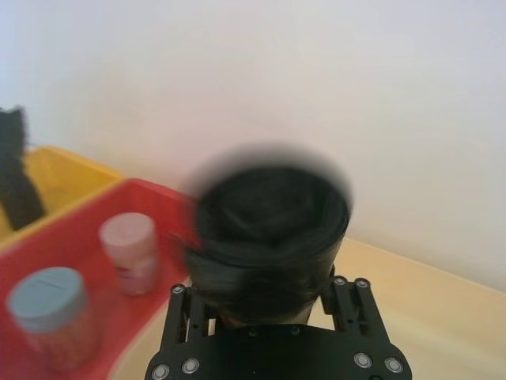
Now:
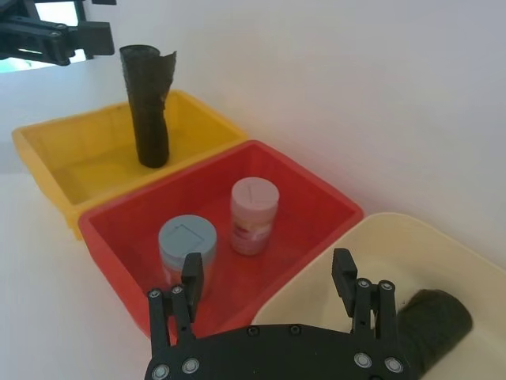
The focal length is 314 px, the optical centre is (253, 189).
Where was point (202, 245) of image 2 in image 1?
[64, 295]
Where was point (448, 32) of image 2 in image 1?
[262, 46]
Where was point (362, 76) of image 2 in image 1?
[211, 97]
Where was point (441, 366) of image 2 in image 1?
hidden
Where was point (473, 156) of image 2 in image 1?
[318, 146]
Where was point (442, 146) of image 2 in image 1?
[292, 143]
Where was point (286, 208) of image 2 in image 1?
[178, 237]
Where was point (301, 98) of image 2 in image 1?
[168, 129]
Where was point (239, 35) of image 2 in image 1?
[96, 81]
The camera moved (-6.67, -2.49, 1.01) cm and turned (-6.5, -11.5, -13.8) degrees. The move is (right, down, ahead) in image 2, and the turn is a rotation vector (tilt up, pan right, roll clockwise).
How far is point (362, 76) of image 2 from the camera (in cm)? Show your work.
In image 1: (211, 97)
Lens distortion: small
Corrected for the turn = (211, 97) rotated by (6.5, 11.5, 13.8) degrees = (302, 57)
Parallax in x = 302 - 362 = -60 px
Pixels from centre = 302 - 253 = 49 px
Depth = (focal length * move right - pixels from centre * move ahead) / parallax = (314 * (-6.67) - 49 * 1.01) / (-60) = (-2094.38 - 49.49) / (-60) = -2143.87 / (-60) = 35.7 cm
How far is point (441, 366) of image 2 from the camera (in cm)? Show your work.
In image 1: hidden, so can't triangulate
Estimated depth ~ 30.0 cm
